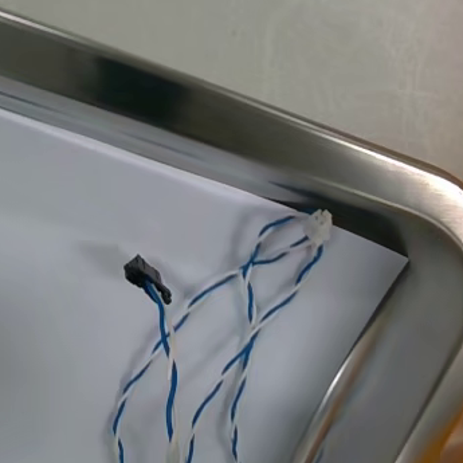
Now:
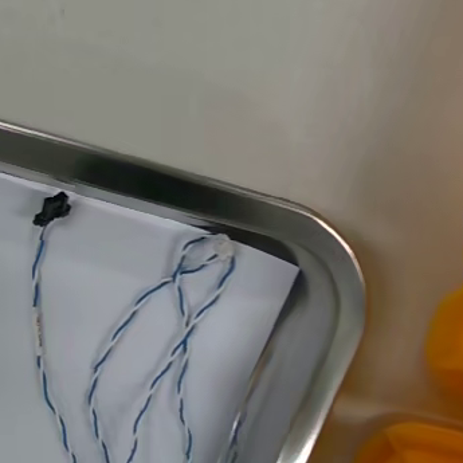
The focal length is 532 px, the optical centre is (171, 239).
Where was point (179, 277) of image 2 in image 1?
[250, 269]
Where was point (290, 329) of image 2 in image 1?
[388, 339]
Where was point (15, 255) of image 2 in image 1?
[27, 234]
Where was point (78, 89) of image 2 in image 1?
[130, 4]
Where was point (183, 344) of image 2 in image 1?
[242, 356]
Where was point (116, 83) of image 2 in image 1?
[182, 0]
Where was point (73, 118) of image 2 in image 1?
[119, 46]
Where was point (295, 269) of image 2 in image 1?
[403, 260]
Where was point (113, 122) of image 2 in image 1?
[174, 55]
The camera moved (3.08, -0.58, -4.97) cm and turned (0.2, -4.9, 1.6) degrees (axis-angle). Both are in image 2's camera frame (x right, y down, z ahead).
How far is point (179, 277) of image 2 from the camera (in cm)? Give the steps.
In image 1: (250, 269)
Lens distortion: small
With the camera's turn undone = (250, 269) rotated by (-0.2, 4.9, -1.6) degrees = (298, 268)
Shift in x = 298 − 179 = 119 px
Pixels from centre = 298 − 171 = 127 px
Depth = (focal length × move right − pixels from centre × move ahead) ÷ shift = (532 × 3.08 − 127 × (-4.97)) ÷ 119 = (1638.56 − (-631.19)) ÷ 119 = 2269.75 ÷ 119 = 19.1 cm
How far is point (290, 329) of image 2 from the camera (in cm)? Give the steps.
In image 1: (388, 339)
Lens distortion: small
With the camera's turn undone = (388, 339) rotated by (-0.2, 4.9, -1.6) degrees = (446, 338)
Shift in x = 446 − 290 = 156 px
Pixels from centre = 446 − 171 = 275 px
Depth = (focal length × move right − pixels from centre × move ahead) ÷ shift = (532 × 3.08 − 275 × (-4.97)) ÷ 156 = (1638.56 − (-1366.75)) ÷ 156 = 3005.31 ÷ 156 = 19.3 cm
